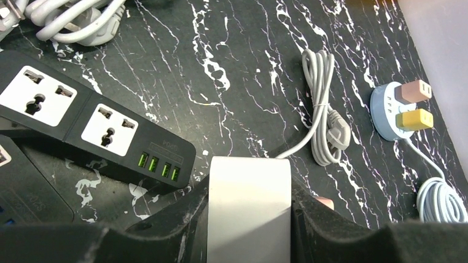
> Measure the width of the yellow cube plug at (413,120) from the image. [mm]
Approximately 34 millimetres
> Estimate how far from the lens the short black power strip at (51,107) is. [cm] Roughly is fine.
Approximately 18 centimetres
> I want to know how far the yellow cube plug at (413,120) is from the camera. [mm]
Approximately 452 millimetres
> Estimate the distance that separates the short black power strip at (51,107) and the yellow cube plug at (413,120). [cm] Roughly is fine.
Approximately 49 centimetres
